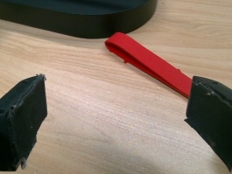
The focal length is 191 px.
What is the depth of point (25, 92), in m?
0.077
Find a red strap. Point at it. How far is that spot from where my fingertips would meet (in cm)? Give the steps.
Where the fingertips would meet: at (116, 90), depth ≈ 11.2 cm
Red strap: at (150, 62), depth ≈ 16.8 cm
Ahead = object depth - fingertip depth = 16.8 - 11.2 = 5.6 cm
Right of the fingertips ≈ 3.4 cm
Down from the fingertips ≈ -2.1 cm
Straight-line distance = √(ahead² + right² + down²) = √(5.6² + 3.4² + (-2.1)²) = 6.9 cm
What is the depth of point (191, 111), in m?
0.091
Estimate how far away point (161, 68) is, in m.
0.165
